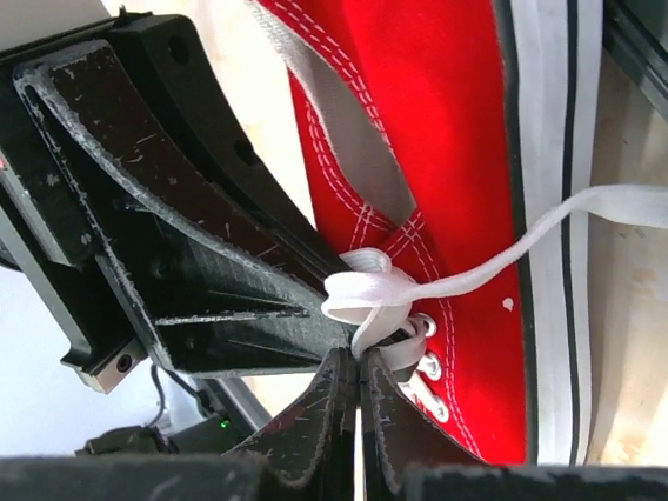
Q: What is the depth gap between the gripper fingertips and the red canvas shoe near <431, 194>, along the approach direction only?
A: Around 1.6 cm to go.
Q: What direction, left or right, puts the gripper in line with the red canvas shoe near <431, 194>?
A: My answer: right.
Q: If I wanted my jaws lined up with the white shoelace near <375, 293>, how far would I slide sideways?
A: 0.5 cm right, approximately.
Q: How far ahead along the tool axis is the white shoelace near <375, 293> from the TCP?
A: Approx. 0.6 cm.
